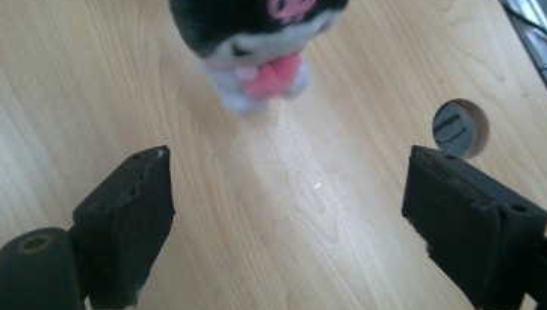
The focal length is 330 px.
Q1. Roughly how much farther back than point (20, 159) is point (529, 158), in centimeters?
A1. 6 cm.

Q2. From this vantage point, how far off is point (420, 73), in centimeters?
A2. 27 cm.

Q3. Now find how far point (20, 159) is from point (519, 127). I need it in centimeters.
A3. 39 cm.

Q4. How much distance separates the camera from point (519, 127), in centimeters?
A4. 28 cm.

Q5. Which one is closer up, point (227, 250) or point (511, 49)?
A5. Point (227, 250).

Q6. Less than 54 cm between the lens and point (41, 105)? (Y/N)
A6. Y.

